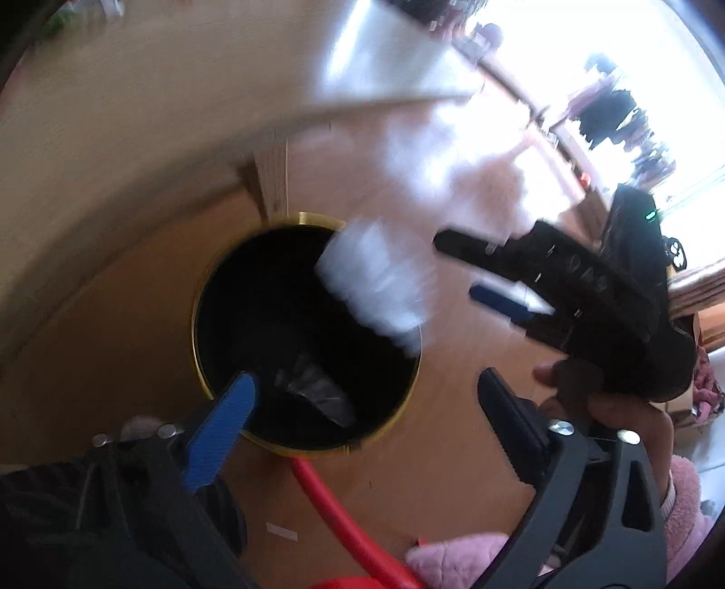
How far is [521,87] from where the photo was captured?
207.8 cm

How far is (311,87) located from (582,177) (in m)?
3.51

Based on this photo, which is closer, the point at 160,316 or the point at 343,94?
the point at 343,94

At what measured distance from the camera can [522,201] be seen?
117.1 cm

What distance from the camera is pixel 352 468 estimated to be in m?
0.49

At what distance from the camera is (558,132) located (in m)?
2.15

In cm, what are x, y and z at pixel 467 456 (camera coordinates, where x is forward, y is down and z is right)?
(59.9, 41.9, 26.9)

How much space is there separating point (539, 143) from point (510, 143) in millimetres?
965

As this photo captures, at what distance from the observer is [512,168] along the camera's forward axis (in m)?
1.25

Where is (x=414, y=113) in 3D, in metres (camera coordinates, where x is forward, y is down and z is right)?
(1.022, -0.796, 0.223)

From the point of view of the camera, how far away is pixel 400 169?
33.33 inches

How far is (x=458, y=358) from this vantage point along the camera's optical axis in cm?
67.3

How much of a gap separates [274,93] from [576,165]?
3522 mm

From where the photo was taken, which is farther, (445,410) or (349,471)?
(445,410)

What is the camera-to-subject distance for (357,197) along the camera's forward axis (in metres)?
0.74

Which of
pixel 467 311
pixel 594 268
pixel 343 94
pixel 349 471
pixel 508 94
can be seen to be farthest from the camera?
pixel 508 94

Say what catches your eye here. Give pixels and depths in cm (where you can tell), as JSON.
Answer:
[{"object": "crumpled plastic bag", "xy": [375, 281]}, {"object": "black bin", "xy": [206, 291], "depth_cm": 24.6}, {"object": "dim silvery scrap", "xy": [316, 389]}]

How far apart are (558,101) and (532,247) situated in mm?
3360
